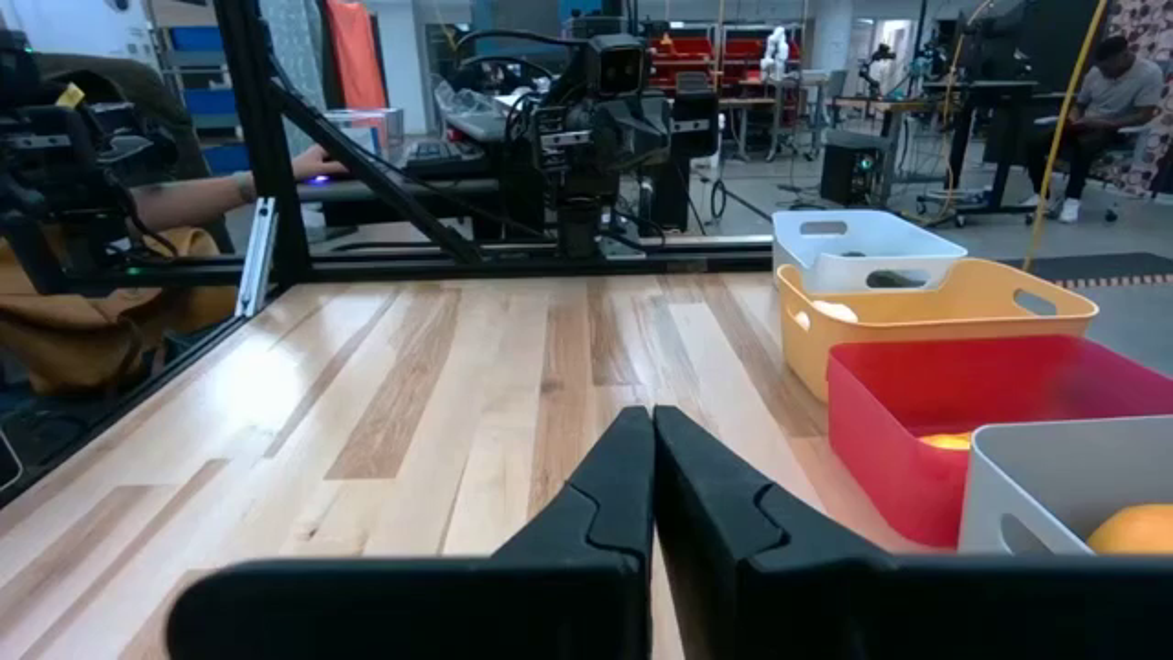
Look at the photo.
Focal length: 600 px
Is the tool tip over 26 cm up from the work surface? nope
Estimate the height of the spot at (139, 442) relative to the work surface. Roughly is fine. 0 cm
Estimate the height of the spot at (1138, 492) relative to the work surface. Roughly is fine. 4 cm
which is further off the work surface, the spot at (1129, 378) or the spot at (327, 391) the spot at (1129, 378)
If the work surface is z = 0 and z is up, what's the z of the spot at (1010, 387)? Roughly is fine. 3 cm
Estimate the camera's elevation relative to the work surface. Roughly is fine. 23 cm
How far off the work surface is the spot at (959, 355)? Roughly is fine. 6 cm
